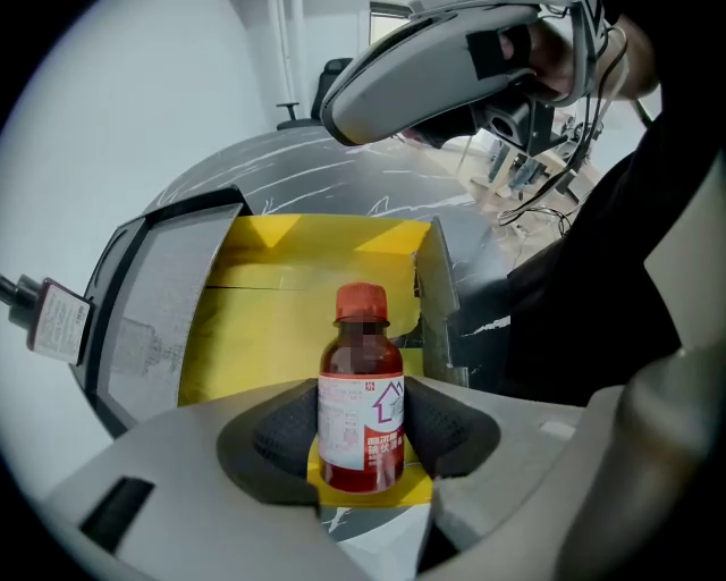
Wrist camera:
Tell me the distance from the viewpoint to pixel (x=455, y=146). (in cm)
180.6cm
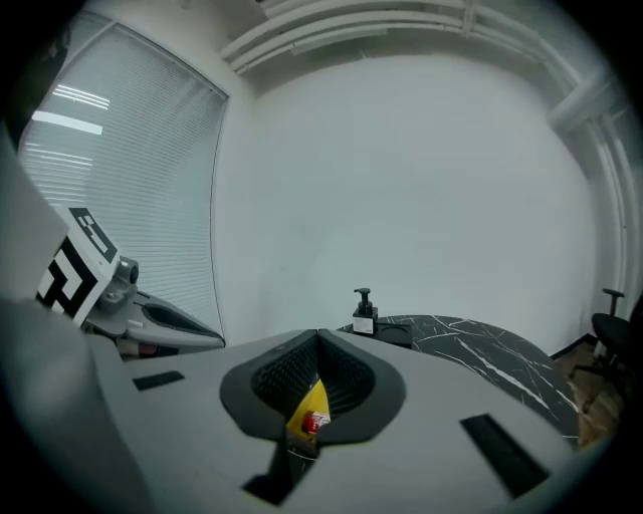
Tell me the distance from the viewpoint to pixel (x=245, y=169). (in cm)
87.4cm
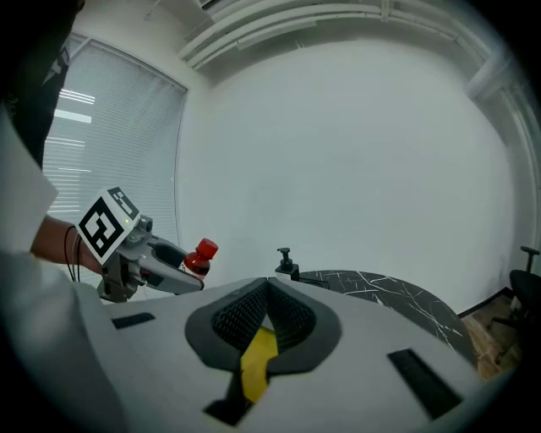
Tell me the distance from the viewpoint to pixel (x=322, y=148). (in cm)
66.7cm
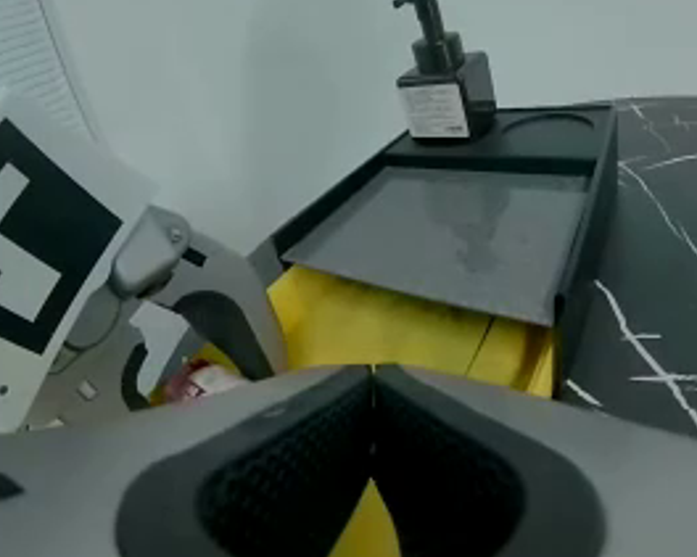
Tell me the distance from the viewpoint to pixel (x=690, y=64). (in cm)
40.6cm
